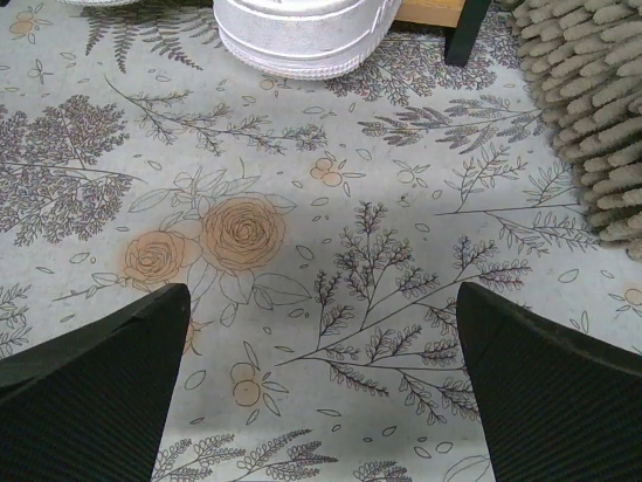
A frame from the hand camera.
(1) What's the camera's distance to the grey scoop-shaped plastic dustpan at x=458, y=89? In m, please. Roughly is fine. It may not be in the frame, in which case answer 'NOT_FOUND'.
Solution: NOT_FOUND
